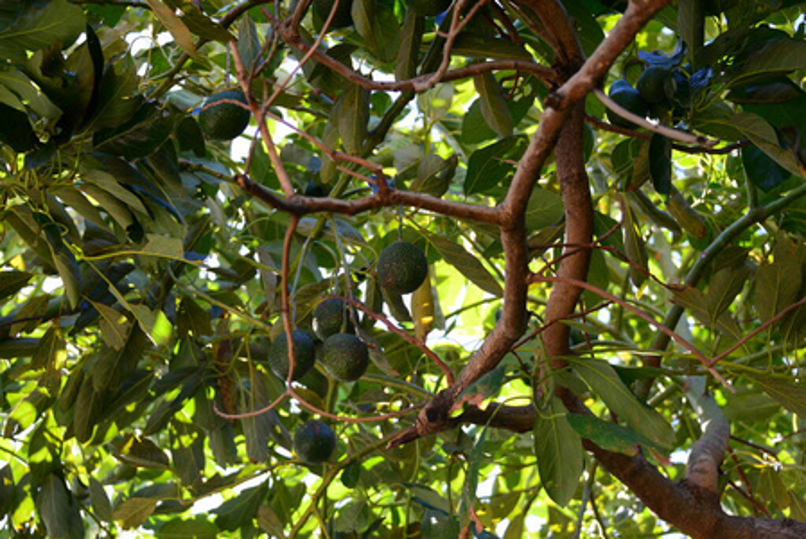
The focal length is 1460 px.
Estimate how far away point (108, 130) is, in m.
2.249
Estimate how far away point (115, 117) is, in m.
2.223
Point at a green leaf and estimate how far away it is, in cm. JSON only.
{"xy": [557, 451], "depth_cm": 221.2}
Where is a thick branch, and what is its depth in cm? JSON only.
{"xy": [708, 441], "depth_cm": 261.0}
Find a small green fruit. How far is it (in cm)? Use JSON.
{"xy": [225, 115], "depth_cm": 235.0}
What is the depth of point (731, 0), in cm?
218.9
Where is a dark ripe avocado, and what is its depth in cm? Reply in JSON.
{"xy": [298, 354], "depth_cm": 227.0}
